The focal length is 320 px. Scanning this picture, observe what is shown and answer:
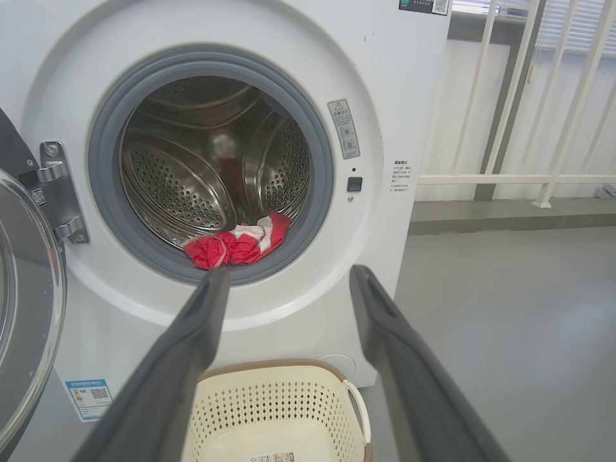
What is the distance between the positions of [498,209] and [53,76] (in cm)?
169.6

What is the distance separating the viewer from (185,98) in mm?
615

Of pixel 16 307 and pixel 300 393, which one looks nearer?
pixel 16 307

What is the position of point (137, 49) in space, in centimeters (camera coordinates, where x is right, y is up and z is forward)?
(-19.2, 20.5, 32.6)

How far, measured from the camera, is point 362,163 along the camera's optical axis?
450 millimetres

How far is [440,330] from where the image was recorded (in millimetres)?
838

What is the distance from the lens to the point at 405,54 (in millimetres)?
383

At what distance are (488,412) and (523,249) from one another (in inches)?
33.18

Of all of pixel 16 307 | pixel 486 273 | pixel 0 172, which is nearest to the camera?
pixel 0 172

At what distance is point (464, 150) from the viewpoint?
1460 mm

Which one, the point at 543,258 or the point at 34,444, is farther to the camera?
the point at 543,258

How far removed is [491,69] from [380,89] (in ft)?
4.04

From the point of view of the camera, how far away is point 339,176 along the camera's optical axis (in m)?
0.45

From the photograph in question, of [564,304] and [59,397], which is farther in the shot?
[564,304]

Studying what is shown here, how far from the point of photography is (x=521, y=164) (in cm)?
151.0

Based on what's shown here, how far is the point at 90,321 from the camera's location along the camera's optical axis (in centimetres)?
44.2

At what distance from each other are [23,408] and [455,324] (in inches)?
35.38

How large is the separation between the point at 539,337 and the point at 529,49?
110.7 cm

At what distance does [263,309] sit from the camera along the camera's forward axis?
52.2 centimetres

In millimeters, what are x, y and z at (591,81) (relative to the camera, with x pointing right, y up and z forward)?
(1167, 617, 1269)

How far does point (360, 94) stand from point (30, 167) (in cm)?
39.8

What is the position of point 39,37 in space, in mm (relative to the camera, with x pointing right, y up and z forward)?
(-282, 204, 290)

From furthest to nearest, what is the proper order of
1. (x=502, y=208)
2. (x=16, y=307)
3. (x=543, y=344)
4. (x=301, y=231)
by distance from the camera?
(x=502, y=208)
(x=543, y=344)
(x=301, y=231)
(x=16, y=307)
